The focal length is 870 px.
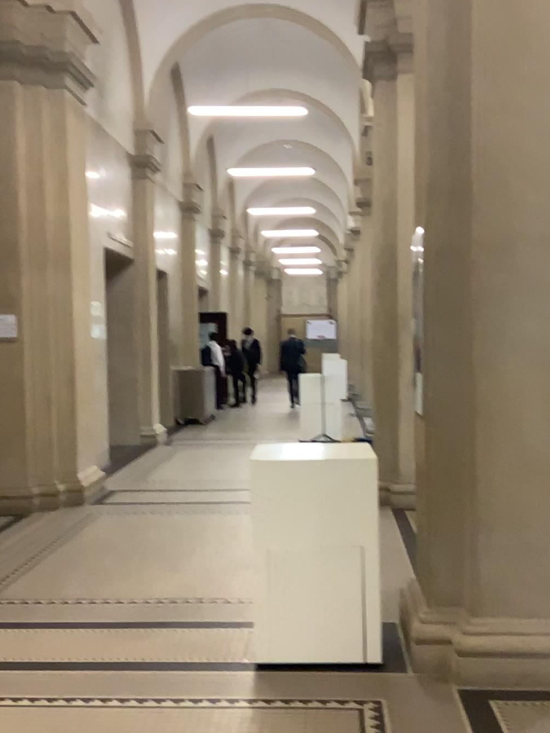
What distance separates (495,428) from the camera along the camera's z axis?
3.95 meters

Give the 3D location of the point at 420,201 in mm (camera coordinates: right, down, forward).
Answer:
(691, -780, 4139)

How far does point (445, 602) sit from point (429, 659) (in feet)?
0.89

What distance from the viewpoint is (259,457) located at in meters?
4.21

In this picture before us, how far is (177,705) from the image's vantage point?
11.9 feet

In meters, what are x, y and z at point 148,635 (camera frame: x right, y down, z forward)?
(-0.64, 1.37, 4.45)

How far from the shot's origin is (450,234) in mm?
3961

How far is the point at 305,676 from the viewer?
3.94 metres

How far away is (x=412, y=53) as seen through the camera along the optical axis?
13.6 ft

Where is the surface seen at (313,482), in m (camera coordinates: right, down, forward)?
(0.18, 0.54, 4.06)

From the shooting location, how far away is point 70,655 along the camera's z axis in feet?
13.7

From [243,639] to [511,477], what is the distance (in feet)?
5.11

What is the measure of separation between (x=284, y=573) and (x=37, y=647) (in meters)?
1.29

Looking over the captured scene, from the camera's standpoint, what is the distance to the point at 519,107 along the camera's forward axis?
387 cm

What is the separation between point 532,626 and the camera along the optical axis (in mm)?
3933
